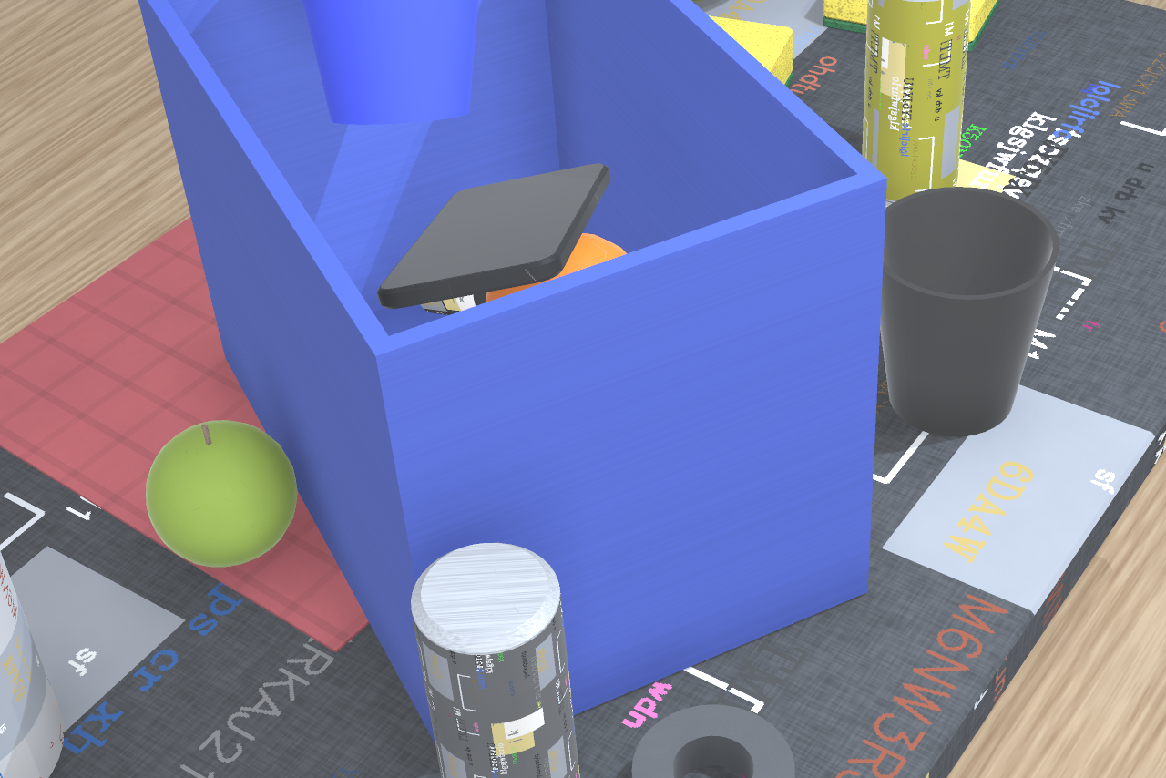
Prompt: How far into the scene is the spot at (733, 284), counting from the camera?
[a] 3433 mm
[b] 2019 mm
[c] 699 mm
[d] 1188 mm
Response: [c] 699 mm

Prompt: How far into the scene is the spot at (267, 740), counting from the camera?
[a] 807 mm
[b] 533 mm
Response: [a] 807 mm

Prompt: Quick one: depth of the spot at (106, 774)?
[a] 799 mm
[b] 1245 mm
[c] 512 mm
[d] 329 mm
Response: [a] 799 mm

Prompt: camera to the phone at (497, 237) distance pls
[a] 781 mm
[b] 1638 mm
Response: [a] 781 mm

